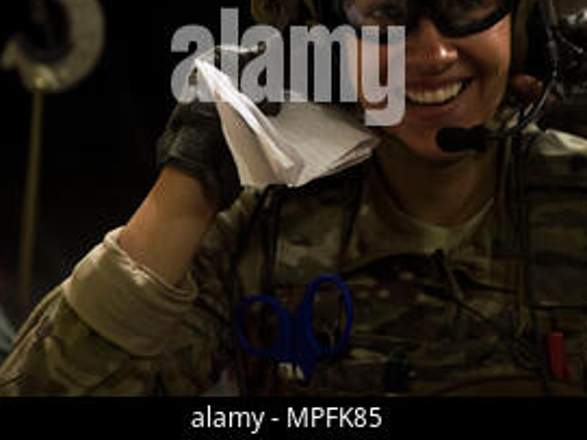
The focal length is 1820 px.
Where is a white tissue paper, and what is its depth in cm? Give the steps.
Position in the image: (284, 135)
Opposite edges: (198, 76), (360, 161)
Span in pixels = √((360 − 198)² + (161 − 76)²) = 183 px
Real span ≈ 13.8 cm
Depth = focal length × real span ÷ span in pixels = 1820 × 13.8 ÷ 183 = 137.2 cm
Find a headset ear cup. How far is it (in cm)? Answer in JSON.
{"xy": [533, 22], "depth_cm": 140.8}
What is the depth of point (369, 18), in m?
1.37
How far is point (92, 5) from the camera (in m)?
1.73
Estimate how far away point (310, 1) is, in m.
1.42
